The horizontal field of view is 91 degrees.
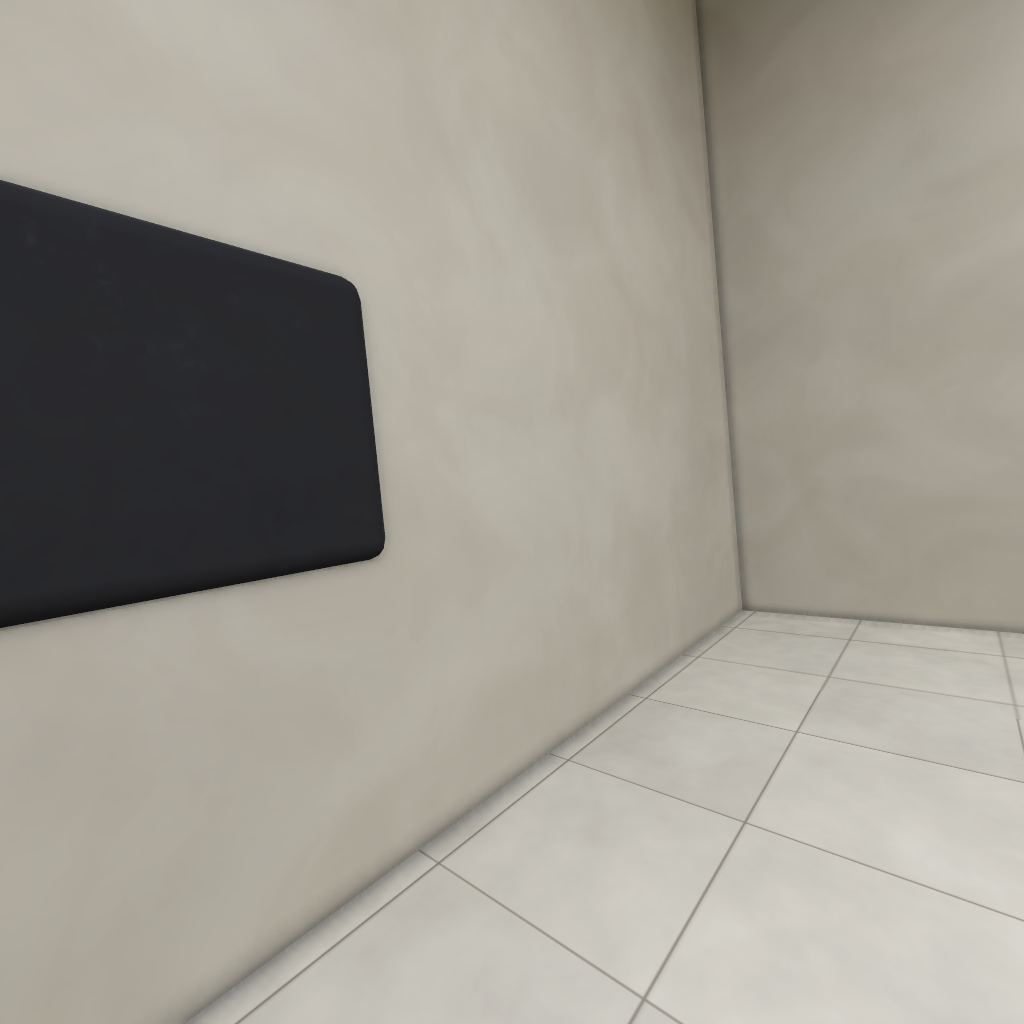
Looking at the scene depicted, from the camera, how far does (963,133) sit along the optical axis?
4.888 feet

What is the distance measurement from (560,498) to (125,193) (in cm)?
86.4

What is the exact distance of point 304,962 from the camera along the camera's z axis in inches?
24.81

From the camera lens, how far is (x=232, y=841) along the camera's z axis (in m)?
0.612

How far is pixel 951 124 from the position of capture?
1.505m

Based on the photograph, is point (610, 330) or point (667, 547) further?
point (667, 547)

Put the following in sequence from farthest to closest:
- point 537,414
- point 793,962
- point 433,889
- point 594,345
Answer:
1. point 594,345
2. point 537,414
3. point 433,889
4. point 793,962

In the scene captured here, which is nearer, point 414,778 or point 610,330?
point 414,778

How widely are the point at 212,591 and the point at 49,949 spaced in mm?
363

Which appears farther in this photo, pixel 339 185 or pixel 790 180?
pixel 790 180

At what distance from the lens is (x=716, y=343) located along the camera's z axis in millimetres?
1953

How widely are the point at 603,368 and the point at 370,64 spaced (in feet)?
2.531

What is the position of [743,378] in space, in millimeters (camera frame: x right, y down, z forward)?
(909, -524, 1957)

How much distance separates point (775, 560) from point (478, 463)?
1496 mm

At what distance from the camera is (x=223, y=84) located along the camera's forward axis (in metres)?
0.643

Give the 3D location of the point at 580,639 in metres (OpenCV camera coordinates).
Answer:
(0.162, 0.302, 1.179)

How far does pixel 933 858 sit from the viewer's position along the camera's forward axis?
2.296ft

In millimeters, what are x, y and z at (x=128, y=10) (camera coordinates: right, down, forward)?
(-439, -574, 570)

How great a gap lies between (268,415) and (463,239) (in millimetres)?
546

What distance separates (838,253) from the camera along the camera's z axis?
1.719m

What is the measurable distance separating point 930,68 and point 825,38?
368mm

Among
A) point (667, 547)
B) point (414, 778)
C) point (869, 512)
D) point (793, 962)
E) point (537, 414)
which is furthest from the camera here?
point (869, 512)

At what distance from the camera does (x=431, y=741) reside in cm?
84.3
